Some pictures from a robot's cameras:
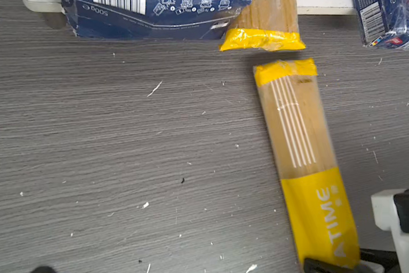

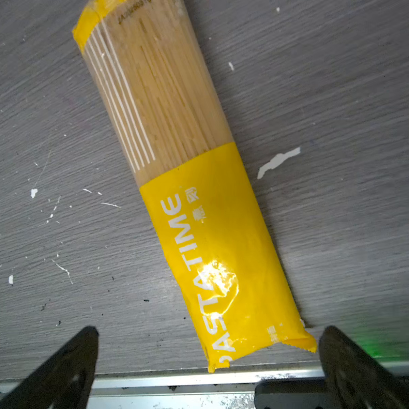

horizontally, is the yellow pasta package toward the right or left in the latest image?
Left

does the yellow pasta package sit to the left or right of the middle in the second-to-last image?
Right

